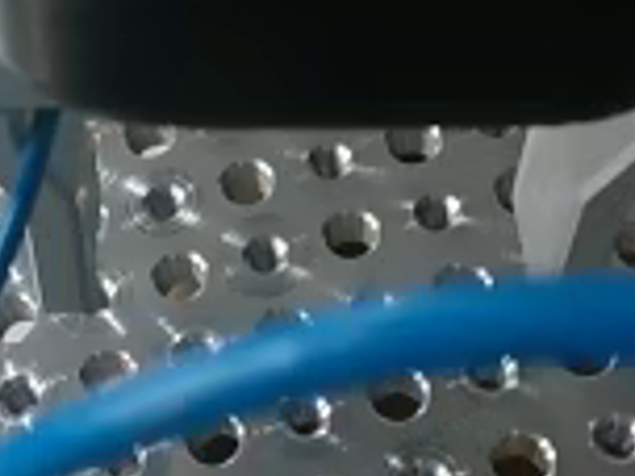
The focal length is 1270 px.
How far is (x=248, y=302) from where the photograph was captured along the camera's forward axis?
199mm

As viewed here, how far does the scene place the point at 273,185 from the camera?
8.22 inches

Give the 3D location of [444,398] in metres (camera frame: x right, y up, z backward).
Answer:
(0.019, -0.024, -0.189)

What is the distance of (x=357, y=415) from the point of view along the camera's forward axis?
189 millimetres

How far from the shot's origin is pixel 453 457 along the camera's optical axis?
0.607 feet

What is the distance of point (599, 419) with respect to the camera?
186 millimetres

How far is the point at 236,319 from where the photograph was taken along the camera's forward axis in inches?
7.79

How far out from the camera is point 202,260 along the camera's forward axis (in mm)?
203

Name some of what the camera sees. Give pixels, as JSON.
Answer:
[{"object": "blue cable", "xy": [482, 327]}]

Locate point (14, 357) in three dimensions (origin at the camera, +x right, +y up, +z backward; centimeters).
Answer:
(-4.8, -1.9, -19.8)

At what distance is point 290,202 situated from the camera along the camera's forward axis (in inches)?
8.15
